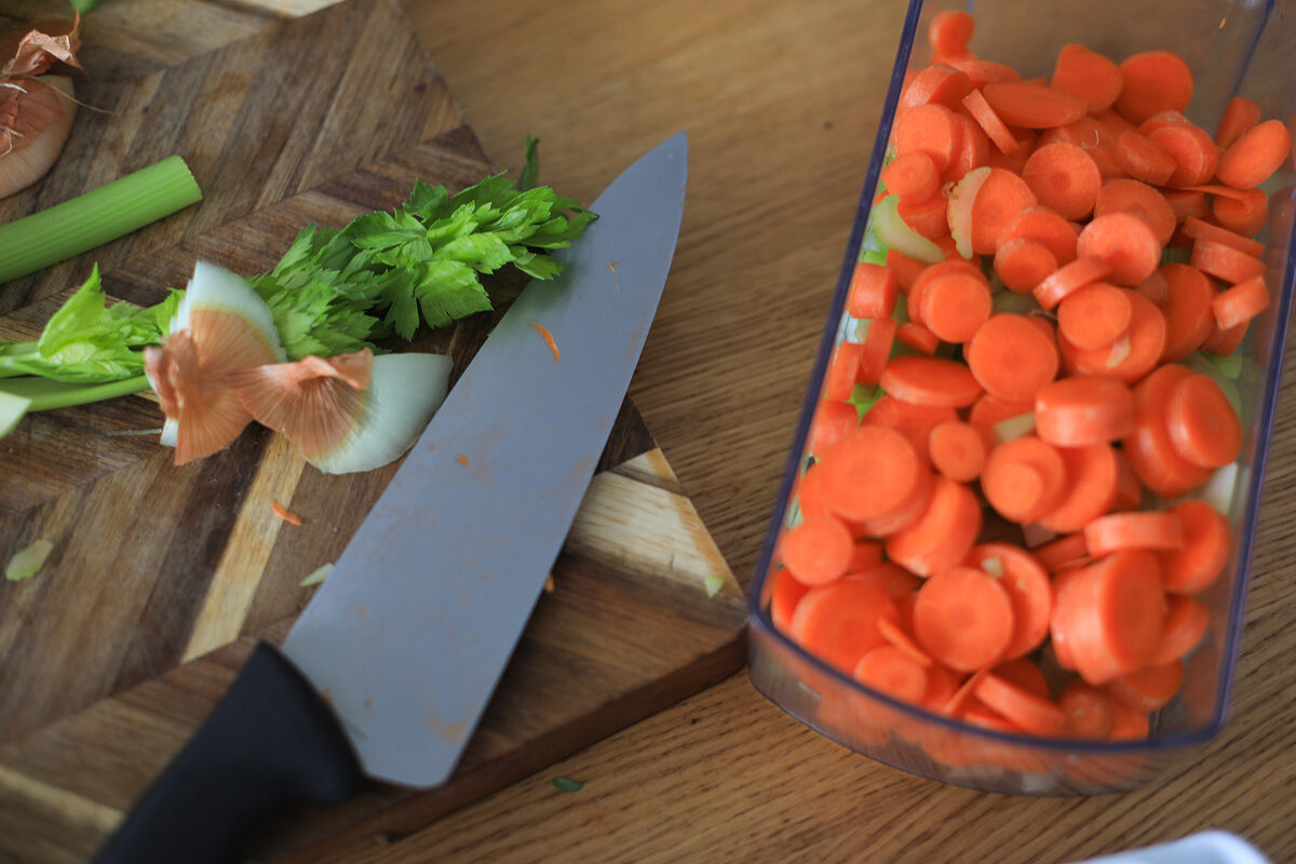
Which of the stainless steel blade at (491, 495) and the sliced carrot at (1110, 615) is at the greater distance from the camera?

the stainless steel blade

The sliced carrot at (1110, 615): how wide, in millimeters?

about 34 millimeters

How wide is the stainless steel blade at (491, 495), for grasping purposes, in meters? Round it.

about 0.05 meters

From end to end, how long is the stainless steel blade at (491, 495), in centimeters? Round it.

about 19 centimeters

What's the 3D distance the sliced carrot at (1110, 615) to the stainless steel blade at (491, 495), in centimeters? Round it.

about 17 centimeters

